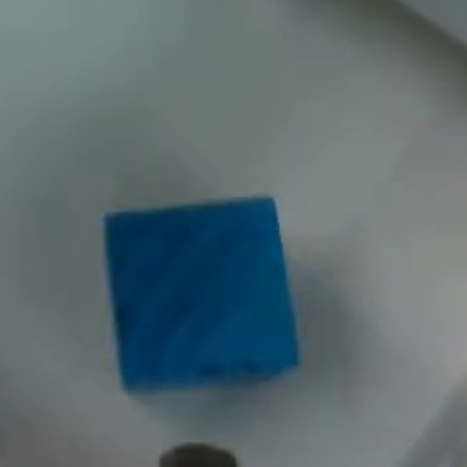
Can you estimate how wide the blue block actually is? Answer: 4.8 cm.
